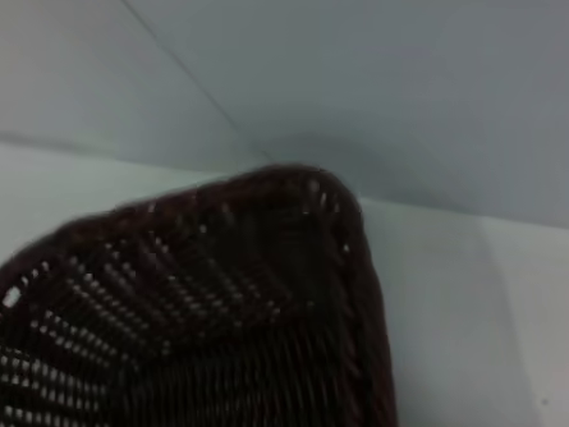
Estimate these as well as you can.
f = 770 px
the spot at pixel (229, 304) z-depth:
44.8cm.
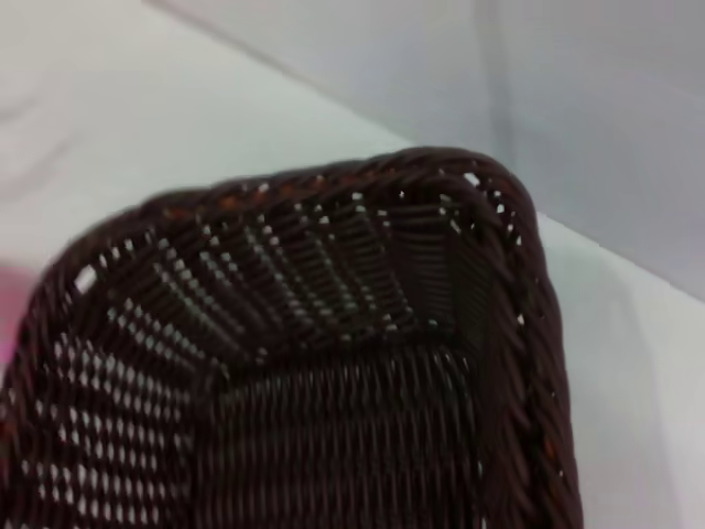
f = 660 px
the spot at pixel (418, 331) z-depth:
37.6cm.
